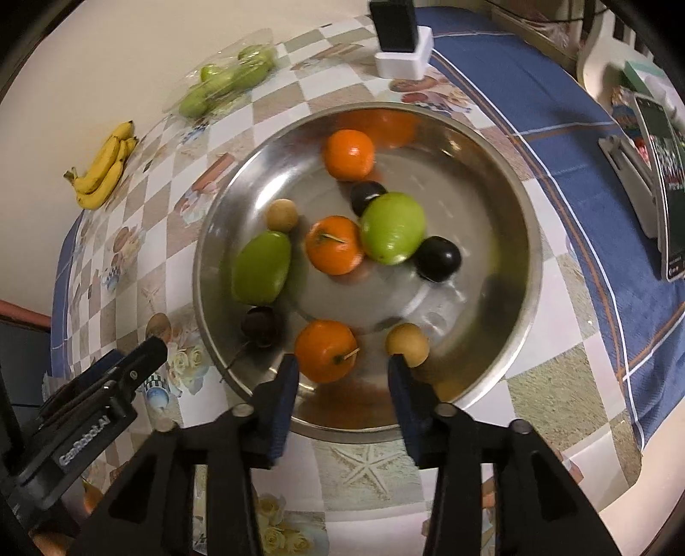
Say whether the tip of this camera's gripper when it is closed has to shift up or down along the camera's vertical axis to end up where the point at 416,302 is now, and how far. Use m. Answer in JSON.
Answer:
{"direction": "up", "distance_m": 0.032}

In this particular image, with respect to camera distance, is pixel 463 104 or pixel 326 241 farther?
pixel 463 104

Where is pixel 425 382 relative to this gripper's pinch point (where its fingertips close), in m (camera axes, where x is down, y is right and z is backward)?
(0.016, 0.049, -0.016)

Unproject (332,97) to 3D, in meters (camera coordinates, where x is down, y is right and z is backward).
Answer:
(-0.211, -0.010, -0.223)

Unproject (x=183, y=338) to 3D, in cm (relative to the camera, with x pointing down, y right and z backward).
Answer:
(4.1, -14.7, -21.2)

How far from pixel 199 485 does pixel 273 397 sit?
0.197 m

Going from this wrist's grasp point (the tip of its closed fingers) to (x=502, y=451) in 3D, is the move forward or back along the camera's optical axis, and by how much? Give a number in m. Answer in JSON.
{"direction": "back", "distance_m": 0.069}

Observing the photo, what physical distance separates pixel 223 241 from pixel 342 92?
20.2 centimetres

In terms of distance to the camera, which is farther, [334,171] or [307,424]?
[334,171]

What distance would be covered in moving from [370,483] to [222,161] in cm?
32.9

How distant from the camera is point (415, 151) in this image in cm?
17.6

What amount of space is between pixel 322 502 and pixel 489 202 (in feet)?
0.763

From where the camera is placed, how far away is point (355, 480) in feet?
0.460

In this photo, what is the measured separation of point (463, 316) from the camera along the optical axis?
15.0cm

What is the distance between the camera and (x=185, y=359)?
0.205 m

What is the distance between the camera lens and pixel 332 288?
0.589 feet

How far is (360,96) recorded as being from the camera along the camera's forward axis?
0.699 ft

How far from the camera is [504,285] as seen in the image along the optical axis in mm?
135

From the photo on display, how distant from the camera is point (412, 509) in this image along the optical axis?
0.120m

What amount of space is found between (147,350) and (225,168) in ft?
0.674

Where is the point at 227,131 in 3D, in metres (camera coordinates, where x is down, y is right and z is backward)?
(-0.204, -0.142, -0.259)

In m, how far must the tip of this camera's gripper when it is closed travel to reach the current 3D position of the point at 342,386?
0.040

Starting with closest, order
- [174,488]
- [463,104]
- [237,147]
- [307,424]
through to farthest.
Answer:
1. [174,488]
2. [307,424]
3. [463,104]
4. [237,147]

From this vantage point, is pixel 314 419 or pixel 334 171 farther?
pixel 334 171

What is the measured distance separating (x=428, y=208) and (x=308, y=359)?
128 mm

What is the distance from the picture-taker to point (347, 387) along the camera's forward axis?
0.526 ft

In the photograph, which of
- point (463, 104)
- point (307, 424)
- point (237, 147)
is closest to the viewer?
point (307, 424)
